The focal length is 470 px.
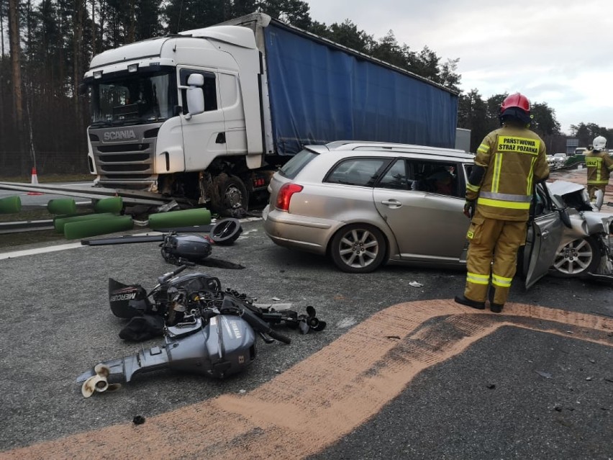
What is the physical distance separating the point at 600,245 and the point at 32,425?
5547 mm

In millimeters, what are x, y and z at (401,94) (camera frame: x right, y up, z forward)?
(2767, 3927, 13547)

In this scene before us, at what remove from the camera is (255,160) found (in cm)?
977

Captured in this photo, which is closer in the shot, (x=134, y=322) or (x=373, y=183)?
(x=134, y=322)

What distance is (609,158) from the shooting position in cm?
1001

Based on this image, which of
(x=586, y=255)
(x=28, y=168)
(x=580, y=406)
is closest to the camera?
(x=580, y=406)

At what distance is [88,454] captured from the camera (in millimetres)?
2211

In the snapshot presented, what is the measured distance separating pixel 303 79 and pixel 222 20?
80.7 feet

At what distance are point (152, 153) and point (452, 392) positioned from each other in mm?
6843

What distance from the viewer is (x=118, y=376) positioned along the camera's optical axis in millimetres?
2855

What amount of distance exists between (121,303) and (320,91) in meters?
8.24

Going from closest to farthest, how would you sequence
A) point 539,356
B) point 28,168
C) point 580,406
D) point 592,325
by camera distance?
point 580,406, point 539,356, point 592,325, point 28,168

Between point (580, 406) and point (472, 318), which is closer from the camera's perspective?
point (580, 406)

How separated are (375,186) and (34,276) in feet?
12.7

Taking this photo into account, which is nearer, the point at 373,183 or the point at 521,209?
the point at 521,209

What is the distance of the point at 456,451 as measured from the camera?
2285 mm

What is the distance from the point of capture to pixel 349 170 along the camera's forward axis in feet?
17.5

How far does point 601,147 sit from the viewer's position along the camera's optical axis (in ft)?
33.6

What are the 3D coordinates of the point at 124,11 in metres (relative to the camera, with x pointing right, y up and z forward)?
(-10.89, 13.07, 27.88)

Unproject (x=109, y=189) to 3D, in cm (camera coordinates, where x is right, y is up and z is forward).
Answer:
(-358, 73, 850)

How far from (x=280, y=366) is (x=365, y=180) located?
2.77 m

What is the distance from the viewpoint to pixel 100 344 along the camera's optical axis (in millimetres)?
3369

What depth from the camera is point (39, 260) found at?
5.82 m
